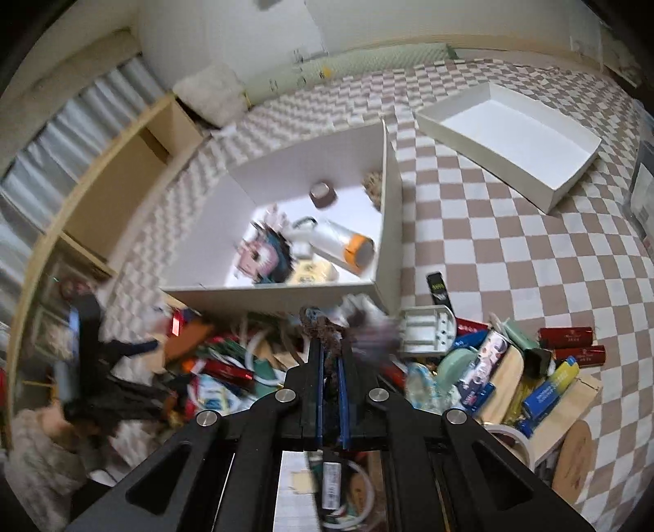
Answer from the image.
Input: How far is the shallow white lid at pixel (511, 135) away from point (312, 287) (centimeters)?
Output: 51.0 centimeters
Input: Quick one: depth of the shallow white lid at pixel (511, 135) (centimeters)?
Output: 35.1 centimeters
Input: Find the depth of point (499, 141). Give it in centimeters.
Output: 35.6 centimeters
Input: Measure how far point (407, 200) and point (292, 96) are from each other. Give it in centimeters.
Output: 81.1 centimeters
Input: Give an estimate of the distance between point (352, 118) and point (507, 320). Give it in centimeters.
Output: 59.2 centimeters
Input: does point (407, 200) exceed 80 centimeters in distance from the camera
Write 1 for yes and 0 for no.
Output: 0
